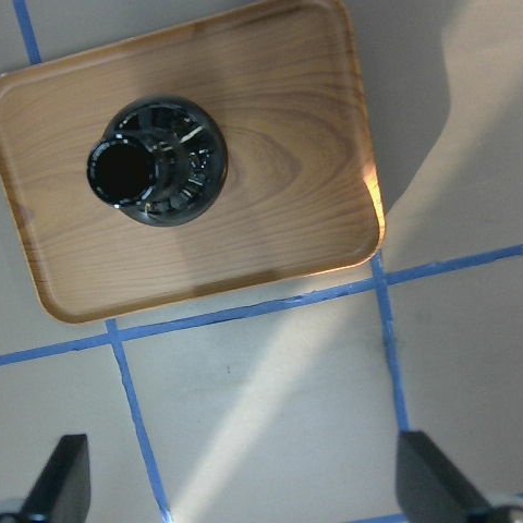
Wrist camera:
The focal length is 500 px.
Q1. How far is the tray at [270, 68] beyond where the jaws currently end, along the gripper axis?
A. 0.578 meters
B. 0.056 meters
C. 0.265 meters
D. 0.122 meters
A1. C.

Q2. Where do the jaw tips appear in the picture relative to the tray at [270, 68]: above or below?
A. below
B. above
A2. A.

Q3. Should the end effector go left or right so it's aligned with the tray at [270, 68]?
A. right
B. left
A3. A.

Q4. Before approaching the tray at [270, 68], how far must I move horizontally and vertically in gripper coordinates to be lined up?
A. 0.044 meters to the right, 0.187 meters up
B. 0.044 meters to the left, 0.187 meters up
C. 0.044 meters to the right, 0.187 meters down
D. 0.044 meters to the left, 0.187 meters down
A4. A.

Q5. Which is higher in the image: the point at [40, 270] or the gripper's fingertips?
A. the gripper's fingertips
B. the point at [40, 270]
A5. B.

